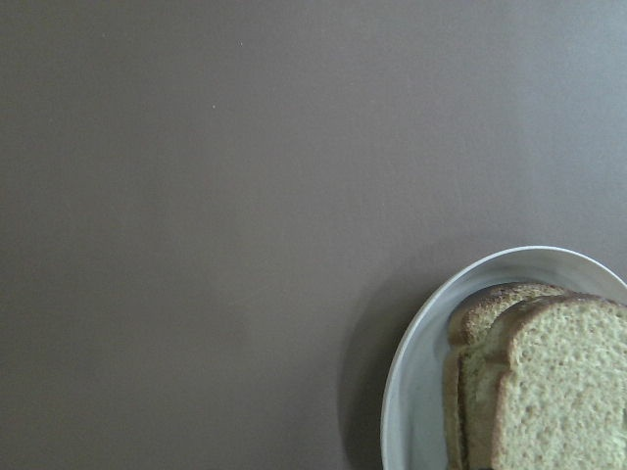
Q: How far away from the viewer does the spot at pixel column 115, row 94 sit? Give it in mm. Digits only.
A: 231
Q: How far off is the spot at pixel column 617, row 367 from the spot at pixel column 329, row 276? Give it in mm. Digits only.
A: 157
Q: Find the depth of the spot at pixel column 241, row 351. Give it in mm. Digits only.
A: 240
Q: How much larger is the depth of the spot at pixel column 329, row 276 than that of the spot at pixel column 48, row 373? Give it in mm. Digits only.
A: 41
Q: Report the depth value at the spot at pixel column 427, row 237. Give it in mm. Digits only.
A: 275
